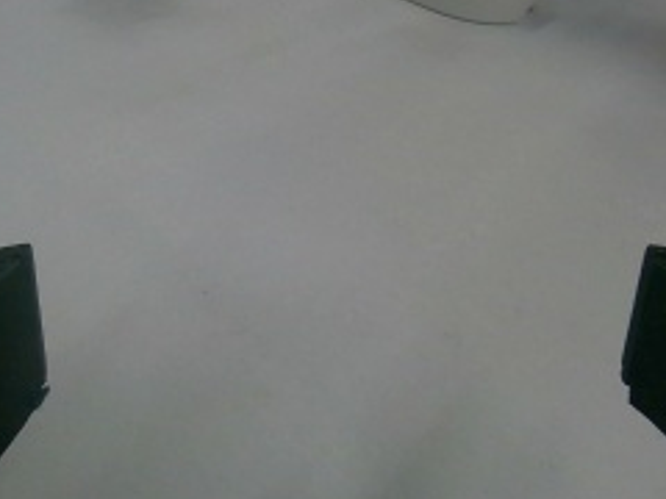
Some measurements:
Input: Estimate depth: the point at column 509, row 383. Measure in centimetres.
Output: 19.2 centimetres
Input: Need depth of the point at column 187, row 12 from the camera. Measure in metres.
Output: 0.324 metres
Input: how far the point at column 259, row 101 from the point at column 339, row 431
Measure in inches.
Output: 6.4 inches
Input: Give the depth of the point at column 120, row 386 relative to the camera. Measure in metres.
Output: 0.162 metres
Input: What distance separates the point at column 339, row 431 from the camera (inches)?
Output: 6.6 inches
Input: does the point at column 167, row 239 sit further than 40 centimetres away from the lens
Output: Nope
